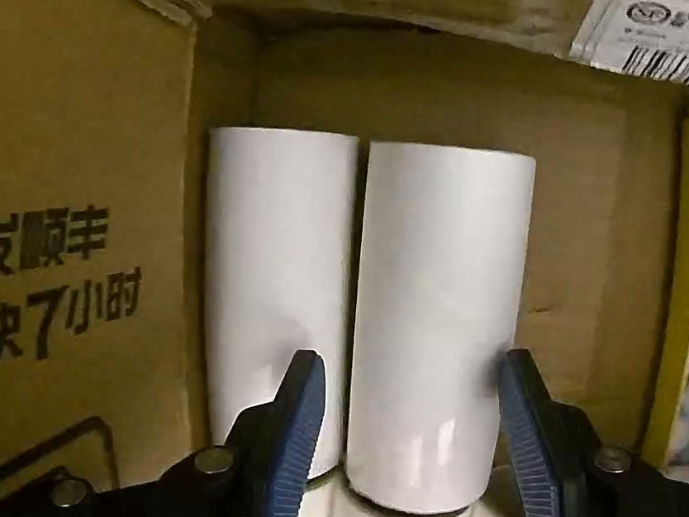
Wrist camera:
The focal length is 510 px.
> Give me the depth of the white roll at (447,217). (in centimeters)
That's 11.8 cm.
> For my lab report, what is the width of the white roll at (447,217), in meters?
Around 0.041 m, I'd say.
